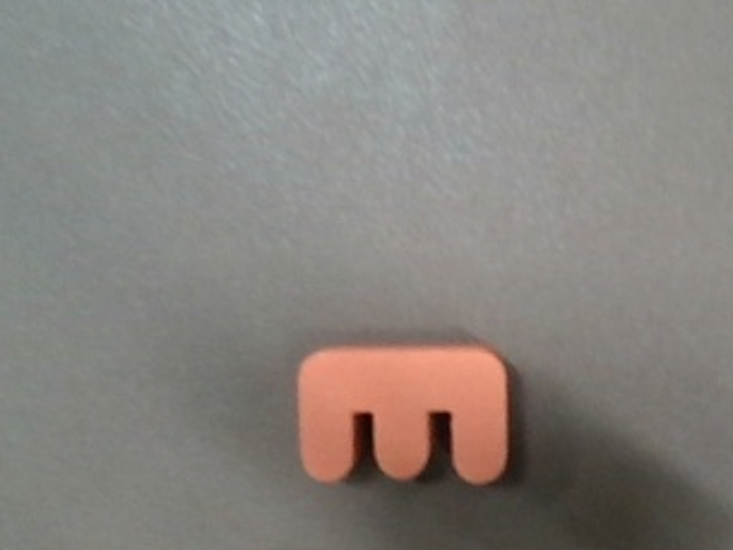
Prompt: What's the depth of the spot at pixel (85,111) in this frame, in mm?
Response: 156

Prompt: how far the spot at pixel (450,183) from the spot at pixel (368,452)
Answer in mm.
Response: 45

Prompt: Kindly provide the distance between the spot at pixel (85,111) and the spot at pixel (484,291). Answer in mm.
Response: 68

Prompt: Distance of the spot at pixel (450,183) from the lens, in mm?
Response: 146

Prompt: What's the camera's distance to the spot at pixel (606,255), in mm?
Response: 142

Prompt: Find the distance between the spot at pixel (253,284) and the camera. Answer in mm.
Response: 152

